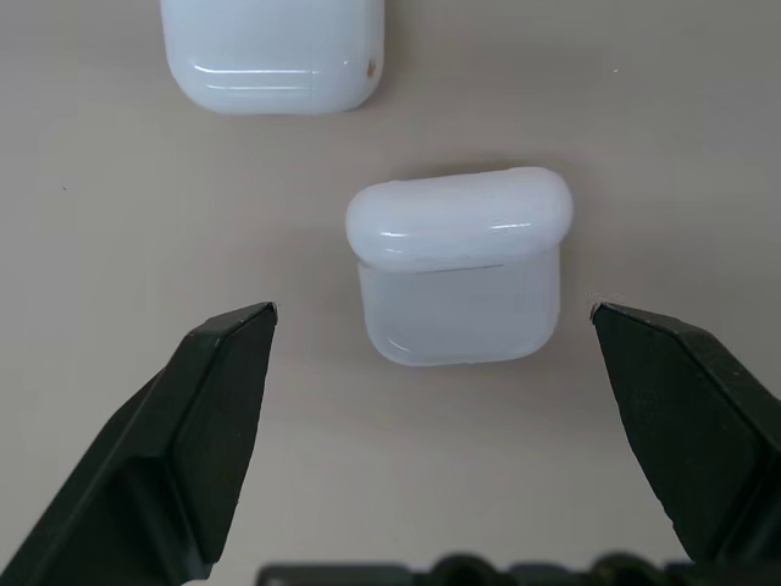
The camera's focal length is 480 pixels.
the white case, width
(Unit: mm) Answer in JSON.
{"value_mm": 50}
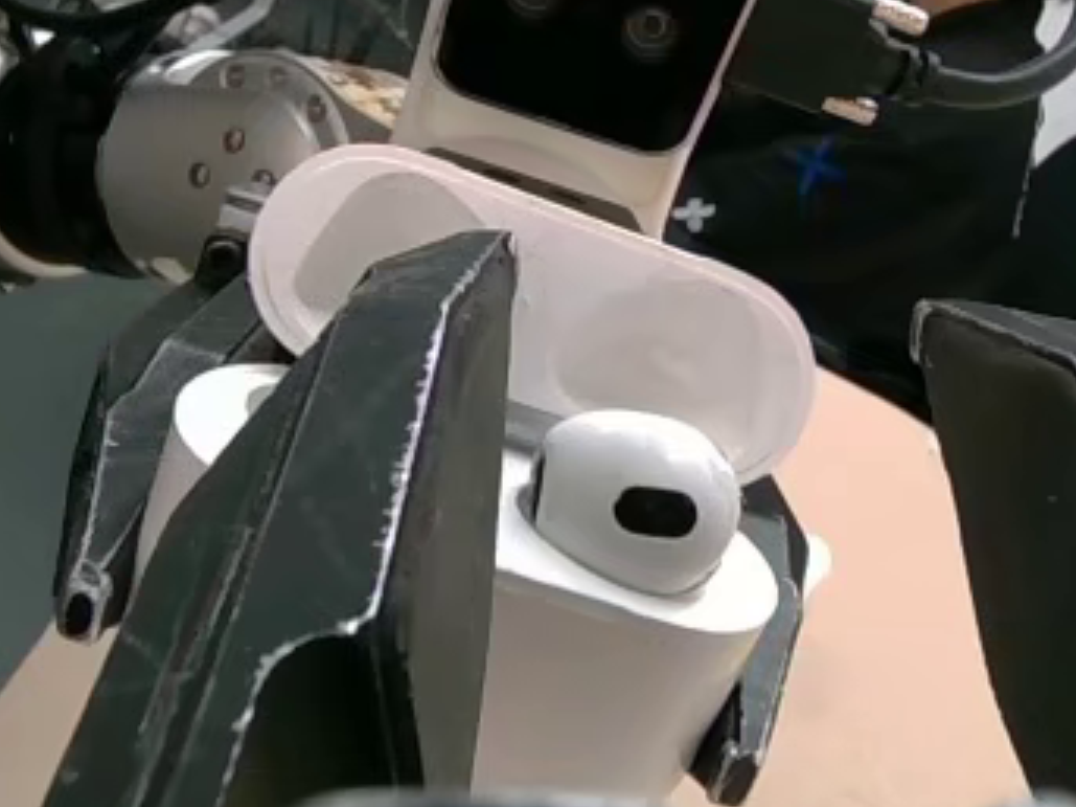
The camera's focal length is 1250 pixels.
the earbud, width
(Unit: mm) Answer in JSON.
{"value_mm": 18}
